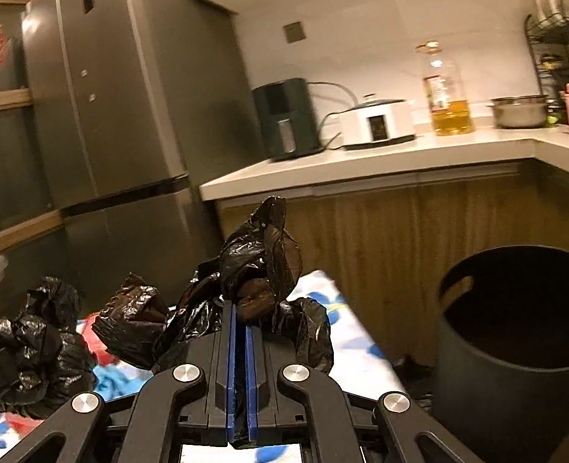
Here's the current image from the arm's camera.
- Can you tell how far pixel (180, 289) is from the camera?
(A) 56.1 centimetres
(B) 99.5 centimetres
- B
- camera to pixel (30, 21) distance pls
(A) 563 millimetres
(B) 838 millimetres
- B
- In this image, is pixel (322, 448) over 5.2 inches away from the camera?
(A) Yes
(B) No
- B
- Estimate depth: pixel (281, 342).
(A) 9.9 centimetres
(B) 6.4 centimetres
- A
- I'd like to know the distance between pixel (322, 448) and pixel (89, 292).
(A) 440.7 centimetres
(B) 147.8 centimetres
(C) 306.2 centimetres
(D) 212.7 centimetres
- B
